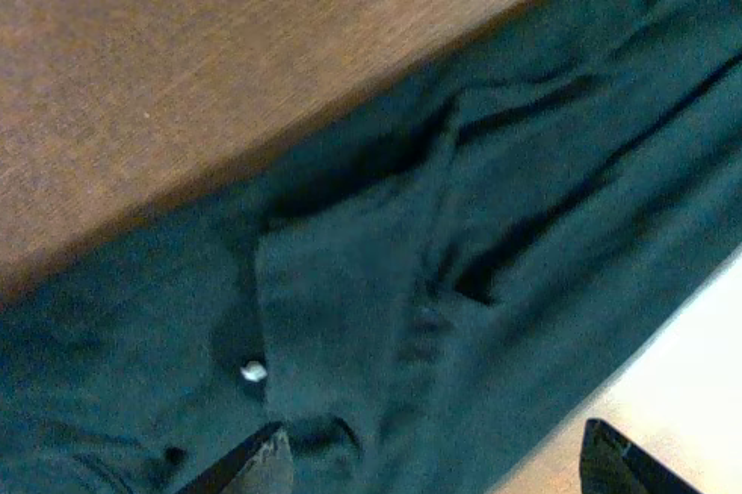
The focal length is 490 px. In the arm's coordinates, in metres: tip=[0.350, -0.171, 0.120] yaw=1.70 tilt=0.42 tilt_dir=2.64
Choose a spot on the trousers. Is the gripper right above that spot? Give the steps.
Trousers: at (410, 272)
Where the gripper would land: (368, 324)
Gap right in the image ≈ 0.019 m
Gap up in the image ≈ 0.021 m
Image right, in the arm's axes = (cos(yaw), sin(yaw)) = (cos(1.70), sin(1.70)) = (-0.129, 0.992)
Image up, in the arm's axes = (-sin(yaw), cos(yaw)) = (-0.992, -0.129)
Move = gap right · image right + gap up · image up = 0.019 · (-0.129, 0.992) + 0.021 · (-0.992, -0.129) = (-0.023, 0.016) m
New position = tip + move = (0.350, -0.171) + (-0.023, 0.016) = (0.327, -0.155) m
Distance to move = √((-0.023)² + 0.016²) = 0.028 m
Lined up (within 0.02 m)? 0.028 ≥ 0.02, so no
